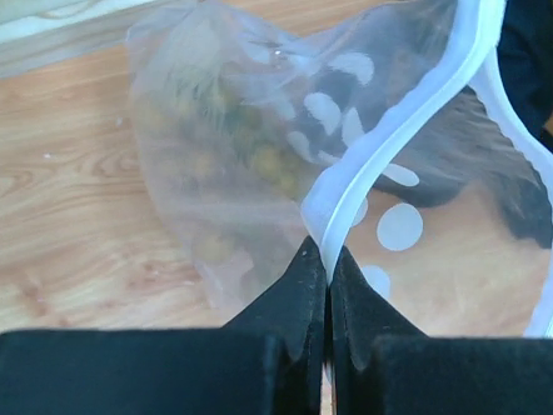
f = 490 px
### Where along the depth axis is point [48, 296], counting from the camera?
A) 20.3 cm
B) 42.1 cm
B

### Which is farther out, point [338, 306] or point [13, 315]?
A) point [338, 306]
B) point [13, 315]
B

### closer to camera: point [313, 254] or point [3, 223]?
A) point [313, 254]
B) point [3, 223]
A

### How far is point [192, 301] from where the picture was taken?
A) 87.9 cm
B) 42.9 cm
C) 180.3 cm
B

